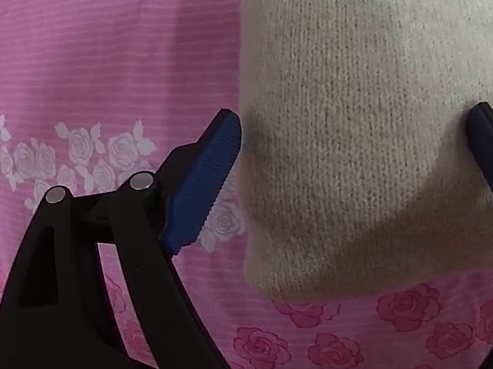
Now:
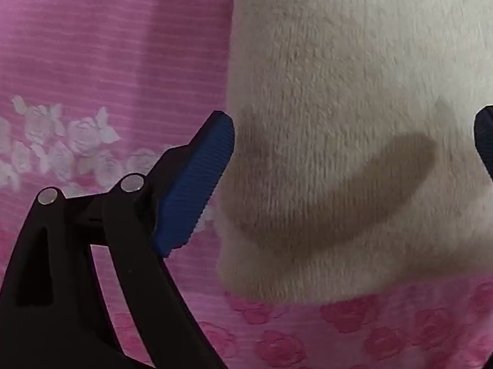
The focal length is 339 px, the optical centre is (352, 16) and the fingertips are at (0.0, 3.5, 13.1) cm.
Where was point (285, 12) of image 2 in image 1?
out of view
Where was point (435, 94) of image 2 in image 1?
[449, 59]
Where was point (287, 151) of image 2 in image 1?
[288, 132]
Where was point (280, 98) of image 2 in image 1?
[278, 78]
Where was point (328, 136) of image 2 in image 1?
[329, 111]
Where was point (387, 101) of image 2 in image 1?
[392, 68]
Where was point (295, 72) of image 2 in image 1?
[291, 49]
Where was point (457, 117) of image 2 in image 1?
[476, 82]
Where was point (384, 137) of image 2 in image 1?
[393, 108]
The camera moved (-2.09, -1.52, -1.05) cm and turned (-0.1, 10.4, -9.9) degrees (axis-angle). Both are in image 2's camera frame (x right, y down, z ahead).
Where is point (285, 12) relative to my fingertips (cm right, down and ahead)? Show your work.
In image 1: out of view, so can't triangulate
Depth ≈ 13.6 cm
Right of the camera = (x − centre x) × depth ÷ focal length = (285 − 352) × 13.6 ÷ 339 = -2.7 cm
Down from the camera = (y − centre y) × depth ÷ focal length = (12 − 16) × 13.6 ÷ 339 = -0.2 cm
From the fingertips = (right, down, depth) − fingertips = (-2.7, -0.2, 13.6) − (0.0, 3.5, 13.1) = (-2.7, -3.7, 0.5) cm
If I closed now, would that point be between the fingertips? no
